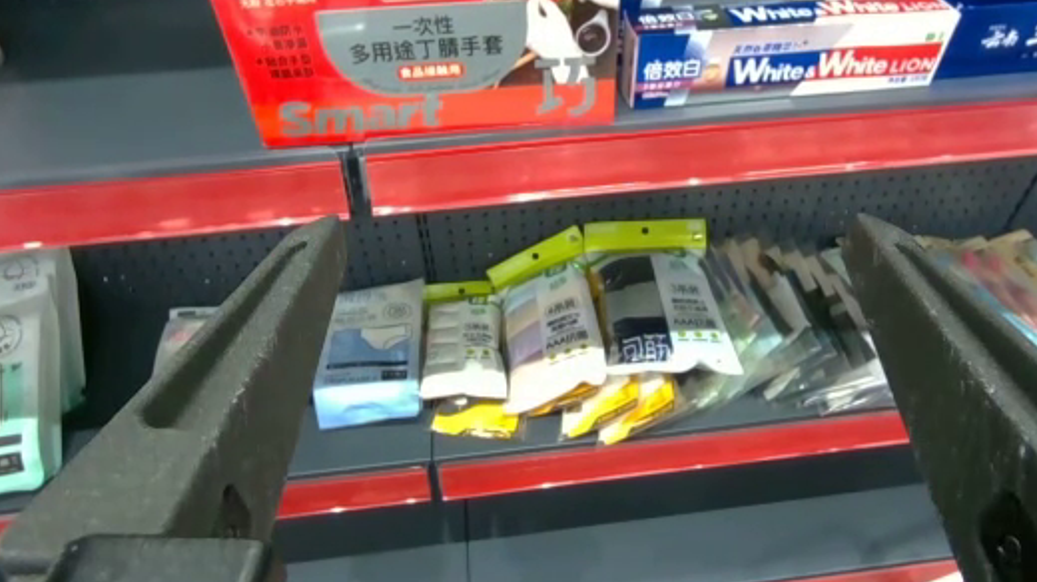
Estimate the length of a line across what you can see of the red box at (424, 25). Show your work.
Actual span ≈ 22.6 cm
Edges: (225, 38), (615, 13)
Span in the image = √((615 − 225)² + (38 − 13)²) = 391 px
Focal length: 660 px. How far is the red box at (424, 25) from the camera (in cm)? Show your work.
Depth = focal length × actual span ÷ span in the image = 660 × 22.6 ÷ 391 = 38.1 cm
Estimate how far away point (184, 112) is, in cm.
47.0
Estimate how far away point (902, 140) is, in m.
0.448
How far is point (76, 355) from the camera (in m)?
0.771
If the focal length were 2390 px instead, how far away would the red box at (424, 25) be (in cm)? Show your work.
Depth = focal length × actual span ÷ span in the image = 2390 × 22.6 ÷ 391 = 138.1 cm
